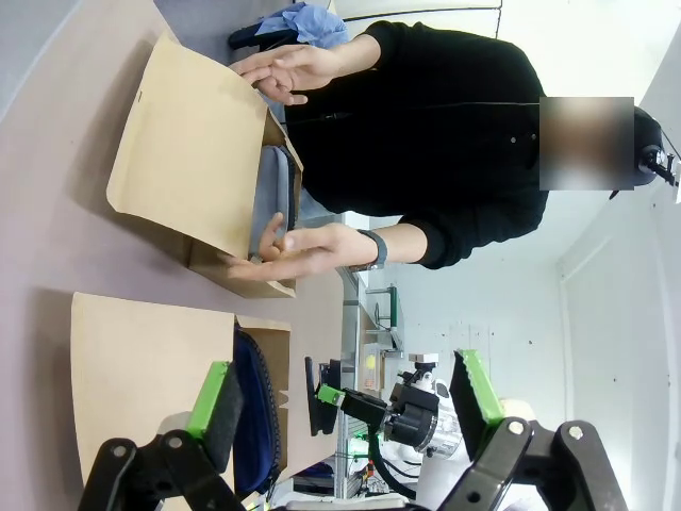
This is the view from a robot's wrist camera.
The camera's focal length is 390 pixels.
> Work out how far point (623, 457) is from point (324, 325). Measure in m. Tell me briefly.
Looks like 2.55 m.
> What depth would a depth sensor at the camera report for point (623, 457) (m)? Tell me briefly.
1.95 m, roughly.
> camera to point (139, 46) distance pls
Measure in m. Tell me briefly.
That's 0.35 m.
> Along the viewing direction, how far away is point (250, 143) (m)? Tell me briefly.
Estimated at 0.48 m.
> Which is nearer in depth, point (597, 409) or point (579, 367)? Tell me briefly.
Point (597, 409) is nearer the lens.
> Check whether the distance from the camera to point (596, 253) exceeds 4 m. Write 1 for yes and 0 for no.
0
